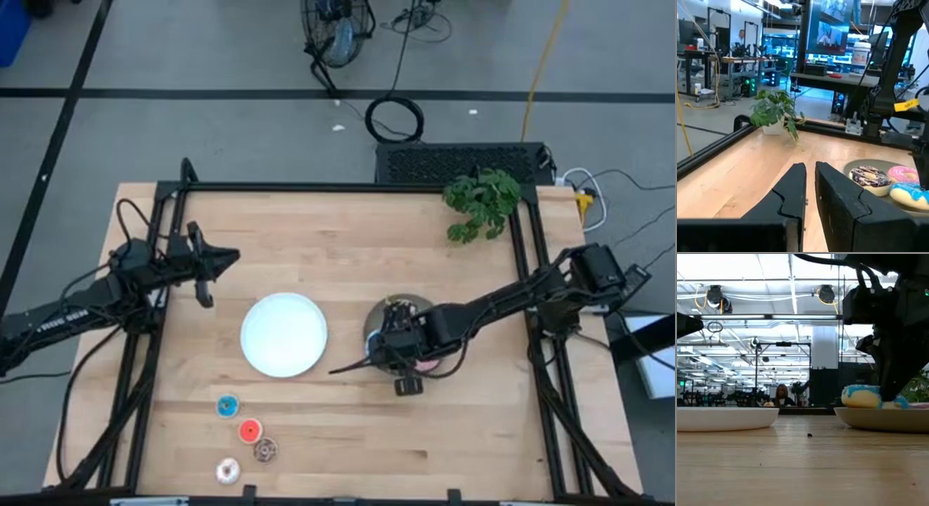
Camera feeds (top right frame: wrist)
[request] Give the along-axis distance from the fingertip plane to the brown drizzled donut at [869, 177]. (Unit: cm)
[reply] It's 27.4 centimetres.
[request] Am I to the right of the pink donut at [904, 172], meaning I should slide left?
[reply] No.
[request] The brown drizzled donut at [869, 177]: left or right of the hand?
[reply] Right.
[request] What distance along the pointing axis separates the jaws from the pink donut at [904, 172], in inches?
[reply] 11.8 inches.
